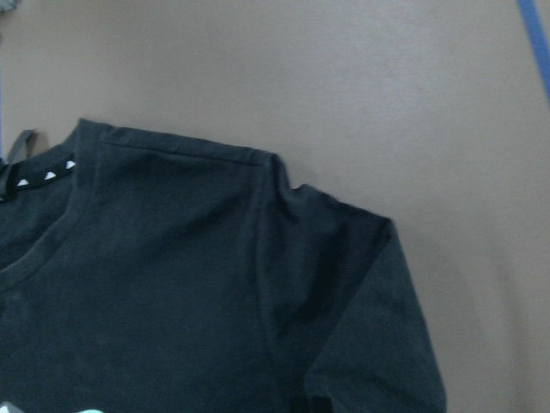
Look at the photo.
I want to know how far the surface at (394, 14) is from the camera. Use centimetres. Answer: Roughly 27.2 cm.
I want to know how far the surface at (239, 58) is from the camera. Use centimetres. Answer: Roughly 28.7 cm.
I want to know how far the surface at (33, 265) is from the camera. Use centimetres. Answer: Roughly 28.4 cm.
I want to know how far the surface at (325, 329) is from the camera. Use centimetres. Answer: Roughly 23.7 cm.
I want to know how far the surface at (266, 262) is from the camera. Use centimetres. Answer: Roughly 25.2 cm.
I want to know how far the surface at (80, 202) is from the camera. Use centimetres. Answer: Roughly 28.7 cm.
